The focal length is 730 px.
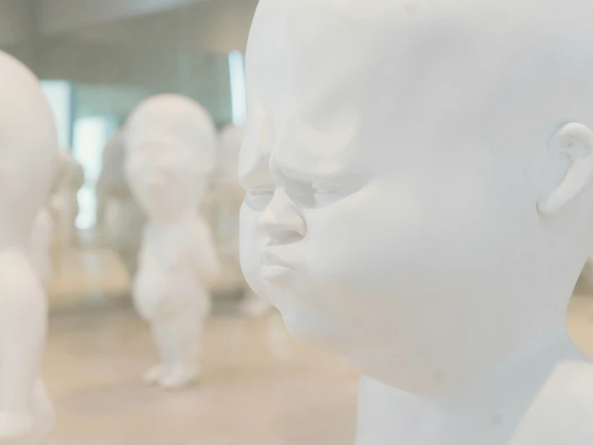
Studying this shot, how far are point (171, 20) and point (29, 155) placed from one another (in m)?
2.50

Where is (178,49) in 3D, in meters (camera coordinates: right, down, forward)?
(-0.62, -0.91, 3.83)

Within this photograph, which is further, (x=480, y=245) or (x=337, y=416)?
(x=337, y=416)

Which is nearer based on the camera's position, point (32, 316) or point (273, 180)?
point (273, 180)

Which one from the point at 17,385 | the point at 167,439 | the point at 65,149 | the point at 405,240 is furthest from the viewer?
the point at 65,149

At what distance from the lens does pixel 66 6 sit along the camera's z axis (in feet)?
11.6

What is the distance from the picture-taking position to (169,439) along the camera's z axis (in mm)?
2072

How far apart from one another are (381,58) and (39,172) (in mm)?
917

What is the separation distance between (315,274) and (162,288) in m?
1.73

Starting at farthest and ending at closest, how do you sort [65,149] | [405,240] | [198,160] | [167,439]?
[65,149], [198,160], [167,439], [405,240]

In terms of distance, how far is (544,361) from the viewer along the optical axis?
879 mm

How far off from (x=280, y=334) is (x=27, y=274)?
1.94m

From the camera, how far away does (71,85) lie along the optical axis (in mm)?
3615

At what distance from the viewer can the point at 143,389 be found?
2.61 metres

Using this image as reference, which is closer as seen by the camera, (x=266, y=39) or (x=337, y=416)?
(x=266, y=39)

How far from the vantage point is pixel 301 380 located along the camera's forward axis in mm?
2582

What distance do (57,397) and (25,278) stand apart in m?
1.20

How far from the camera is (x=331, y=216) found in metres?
0.81

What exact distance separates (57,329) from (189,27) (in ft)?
5.44

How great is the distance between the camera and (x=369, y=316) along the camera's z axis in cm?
84

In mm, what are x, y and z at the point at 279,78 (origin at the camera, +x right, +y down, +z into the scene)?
(-21, -170, 859)

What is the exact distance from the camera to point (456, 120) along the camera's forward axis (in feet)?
2.59

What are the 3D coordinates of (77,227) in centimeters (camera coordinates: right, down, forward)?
(-114, 2, 381)
